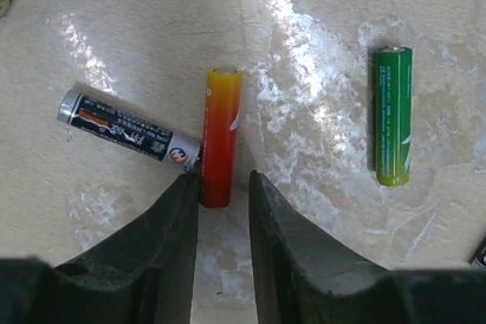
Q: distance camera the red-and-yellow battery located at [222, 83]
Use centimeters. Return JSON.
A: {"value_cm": 13.2}
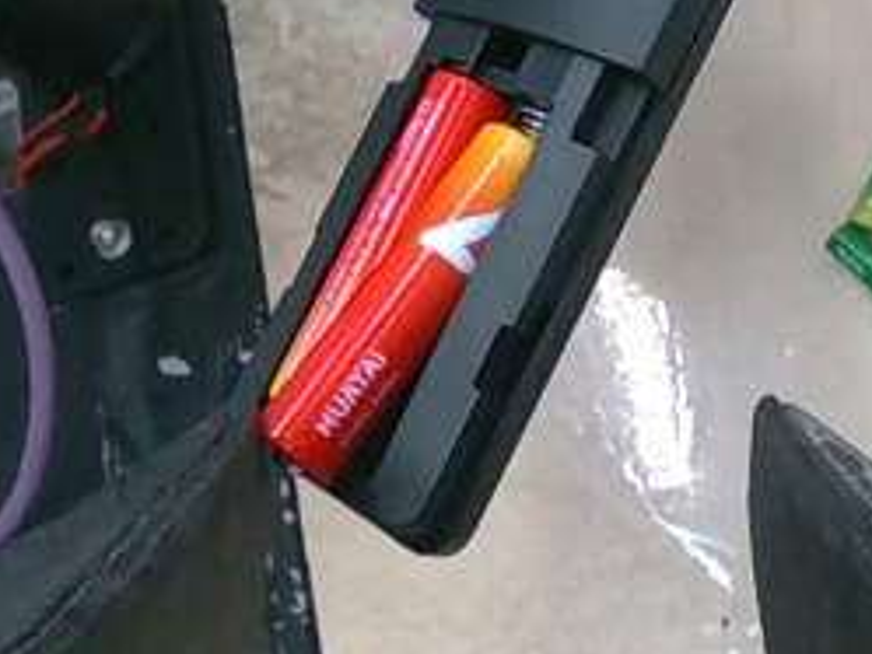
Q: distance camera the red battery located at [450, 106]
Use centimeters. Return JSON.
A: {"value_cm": 15.4}
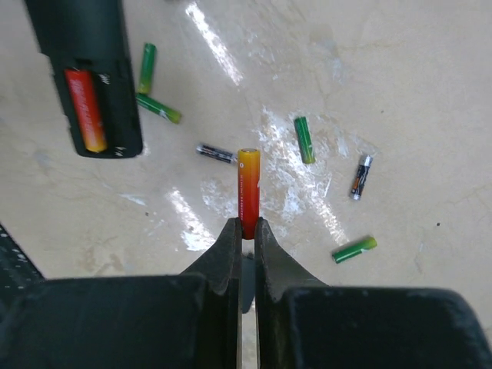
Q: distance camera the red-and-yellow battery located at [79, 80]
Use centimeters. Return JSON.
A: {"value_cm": 14.0}
